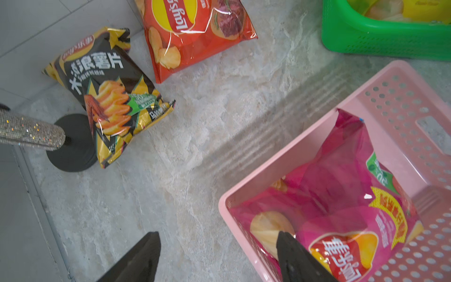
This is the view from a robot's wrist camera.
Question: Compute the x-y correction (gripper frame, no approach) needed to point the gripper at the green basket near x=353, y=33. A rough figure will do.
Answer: Right: 22 cm, then up: 13 cm.

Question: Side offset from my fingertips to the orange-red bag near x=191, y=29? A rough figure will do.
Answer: Left: 5 cm.

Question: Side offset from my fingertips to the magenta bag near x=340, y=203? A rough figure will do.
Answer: Right: 14 cm.

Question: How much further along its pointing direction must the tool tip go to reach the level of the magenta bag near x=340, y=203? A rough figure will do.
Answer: 7 cm.

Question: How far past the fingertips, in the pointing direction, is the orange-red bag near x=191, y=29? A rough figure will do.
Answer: 28 cm.

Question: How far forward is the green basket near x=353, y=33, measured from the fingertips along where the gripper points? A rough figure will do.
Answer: 24 cm.

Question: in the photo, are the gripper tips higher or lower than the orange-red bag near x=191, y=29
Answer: Lower.

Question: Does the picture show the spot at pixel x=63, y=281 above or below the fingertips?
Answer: Below.

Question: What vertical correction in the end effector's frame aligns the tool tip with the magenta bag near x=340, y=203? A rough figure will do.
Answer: Down: 5 cm.

